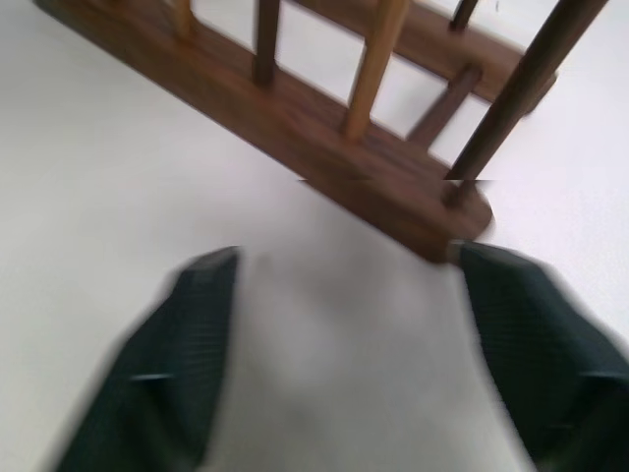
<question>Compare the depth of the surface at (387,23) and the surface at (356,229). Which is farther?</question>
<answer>The surface at (356,229)</answer>
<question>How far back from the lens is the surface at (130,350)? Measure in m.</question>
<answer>0.064 m</answer>
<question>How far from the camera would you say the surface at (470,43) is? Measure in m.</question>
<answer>0.188 m</answer>
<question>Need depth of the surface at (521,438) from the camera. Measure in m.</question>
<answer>0.071 m</answer>
